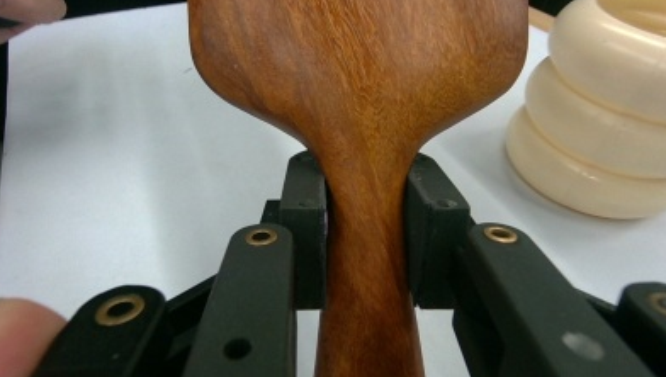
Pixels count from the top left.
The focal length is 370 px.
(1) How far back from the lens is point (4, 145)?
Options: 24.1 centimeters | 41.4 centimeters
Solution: 24.1 centimeters
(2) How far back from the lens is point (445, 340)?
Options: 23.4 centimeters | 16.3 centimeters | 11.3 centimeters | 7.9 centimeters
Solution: 16.3 centimeters
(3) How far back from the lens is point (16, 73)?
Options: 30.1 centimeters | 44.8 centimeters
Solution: 30.1 centimeters
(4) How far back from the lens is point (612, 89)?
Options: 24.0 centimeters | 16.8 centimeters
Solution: 16.8 centimeters
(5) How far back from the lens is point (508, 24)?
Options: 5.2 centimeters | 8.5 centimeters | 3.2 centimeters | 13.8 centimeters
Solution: 8.5 centimeters
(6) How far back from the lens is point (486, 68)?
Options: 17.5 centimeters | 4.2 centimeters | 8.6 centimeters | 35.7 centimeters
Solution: 8.6 centimeters
